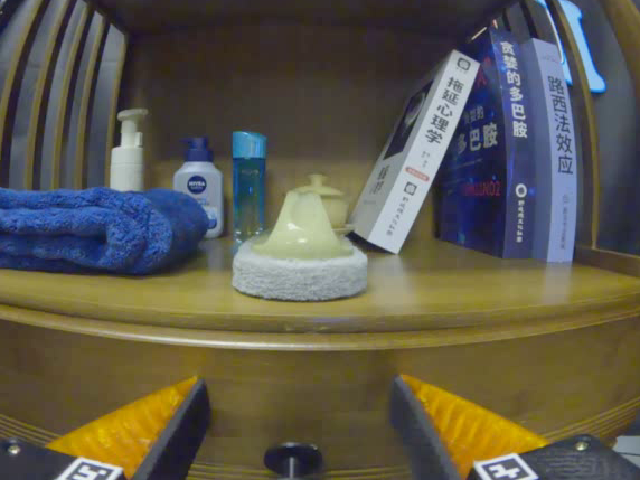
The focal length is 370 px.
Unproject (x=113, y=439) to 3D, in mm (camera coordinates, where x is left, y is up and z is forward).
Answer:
(63, -71, 84)

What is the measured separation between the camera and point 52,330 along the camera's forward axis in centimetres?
13.4

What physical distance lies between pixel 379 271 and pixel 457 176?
0.229 m

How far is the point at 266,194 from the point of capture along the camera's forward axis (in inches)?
19.53

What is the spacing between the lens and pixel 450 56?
12.59 inches

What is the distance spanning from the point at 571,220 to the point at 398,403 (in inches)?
10.68

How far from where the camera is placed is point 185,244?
0.263 metres

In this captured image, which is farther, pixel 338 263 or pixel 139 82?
pixel 139 82

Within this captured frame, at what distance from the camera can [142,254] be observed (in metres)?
0.211

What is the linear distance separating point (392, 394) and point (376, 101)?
46.8cm

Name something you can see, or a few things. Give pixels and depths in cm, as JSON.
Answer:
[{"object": "wooden cabinet", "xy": [27, 377], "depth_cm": 13.4}, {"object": "folded blue towel", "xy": [83, 228], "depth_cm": 19.6}, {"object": "dark round drawer knob", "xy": [292, 459], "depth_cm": 13.5}, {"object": "counter", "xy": [474, 282], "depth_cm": 22.3}]

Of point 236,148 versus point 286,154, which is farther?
point 286,154

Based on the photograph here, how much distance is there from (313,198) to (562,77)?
29.4 centimetres

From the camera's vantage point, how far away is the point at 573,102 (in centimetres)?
26.5

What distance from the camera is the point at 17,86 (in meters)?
0.222

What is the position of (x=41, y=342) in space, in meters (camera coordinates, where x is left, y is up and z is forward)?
(0.135, -0.057, 0.134)

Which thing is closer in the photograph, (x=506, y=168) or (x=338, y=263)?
(x=338, y=263)

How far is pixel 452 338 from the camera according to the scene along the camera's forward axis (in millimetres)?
152
